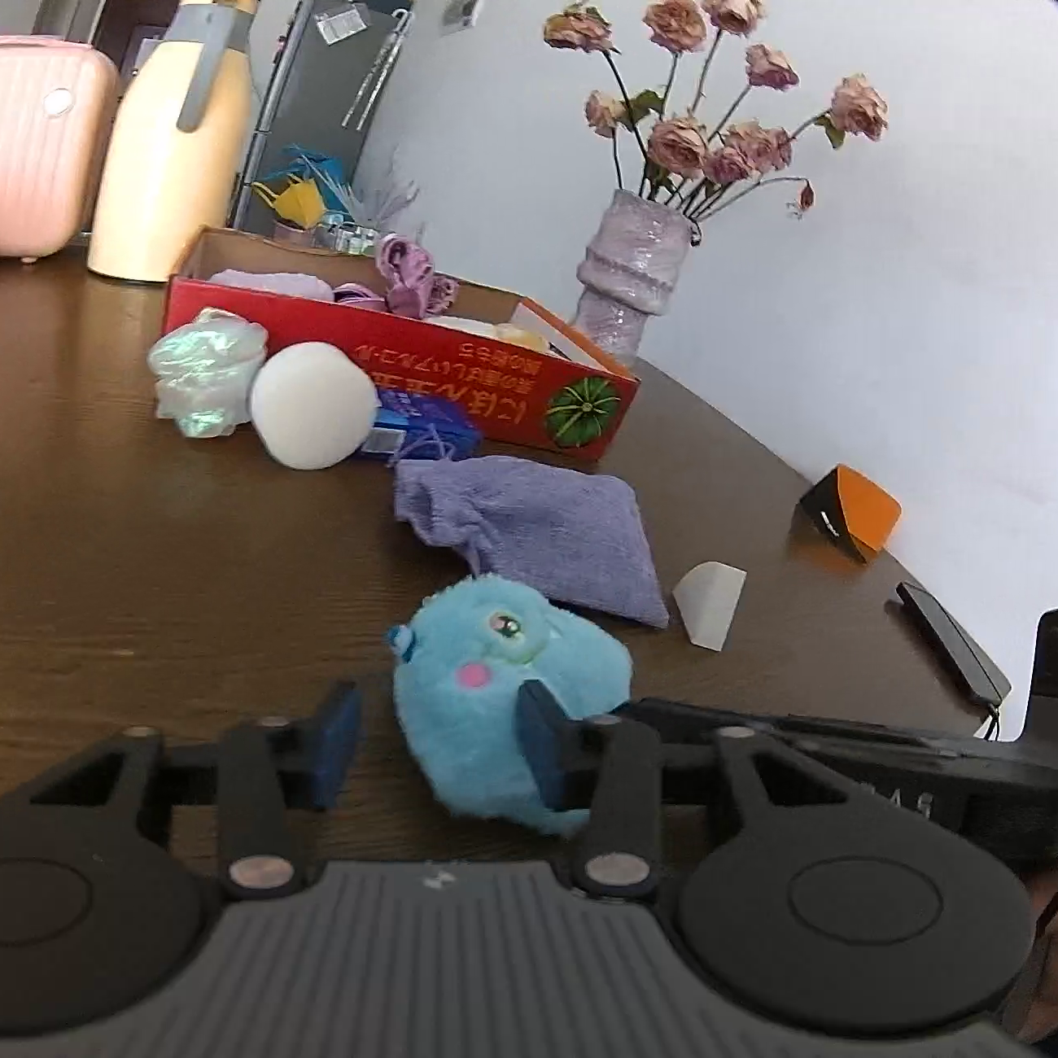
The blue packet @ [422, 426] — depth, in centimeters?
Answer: 33.5 centimeters.
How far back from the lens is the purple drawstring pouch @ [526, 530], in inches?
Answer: 10.8 inches.
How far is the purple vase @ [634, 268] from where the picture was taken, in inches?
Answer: 27.8 inches.
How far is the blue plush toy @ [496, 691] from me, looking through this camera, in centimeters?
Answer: 16.3 centimeters.
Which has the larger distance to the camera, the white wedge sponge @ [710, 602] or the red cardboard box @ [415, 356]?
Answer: The red cardboard box.
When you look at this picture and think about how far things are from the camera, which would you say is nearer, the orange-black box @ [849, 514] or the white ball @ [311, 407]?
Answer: The white ball.
